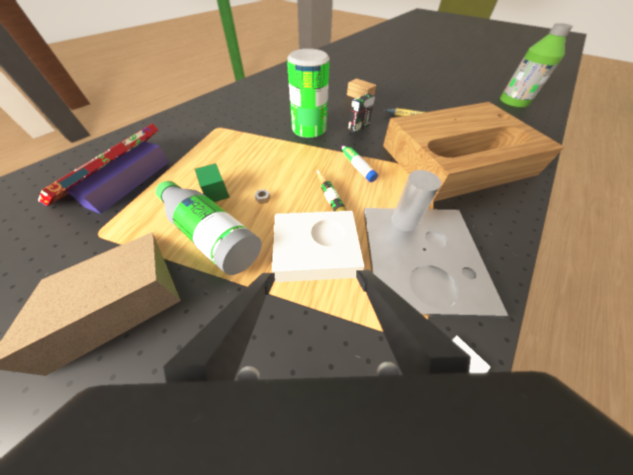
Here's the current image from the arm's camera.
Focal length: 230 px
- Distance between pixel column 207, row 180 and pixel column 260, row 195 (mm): 73
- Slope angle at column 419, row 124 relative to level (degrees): 0
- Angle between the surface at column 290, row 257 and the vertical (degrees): 90
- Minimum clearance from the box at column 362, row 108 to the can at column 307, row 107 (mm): 44
